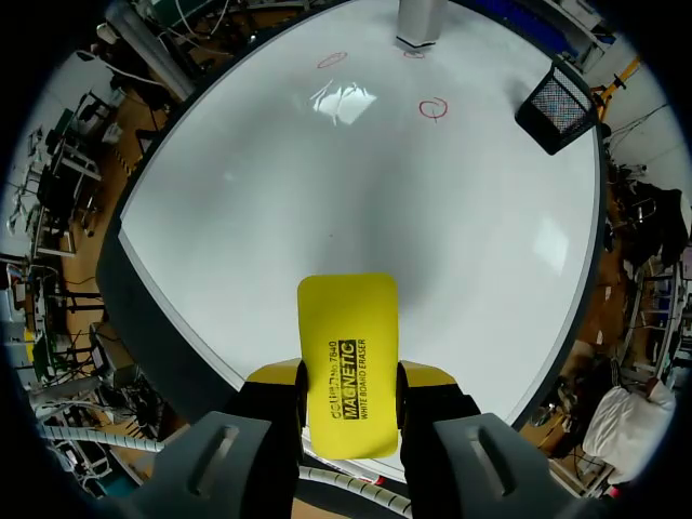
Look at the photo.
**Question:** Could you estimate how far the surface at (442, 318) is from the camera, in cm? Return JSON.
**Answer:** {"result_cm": 17.9}

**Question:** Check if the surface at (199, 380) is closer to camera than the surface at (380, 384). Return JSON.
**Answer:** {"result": false}

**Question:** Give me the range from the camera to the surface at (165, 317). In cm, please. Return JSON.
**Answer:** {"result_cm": 19.1}

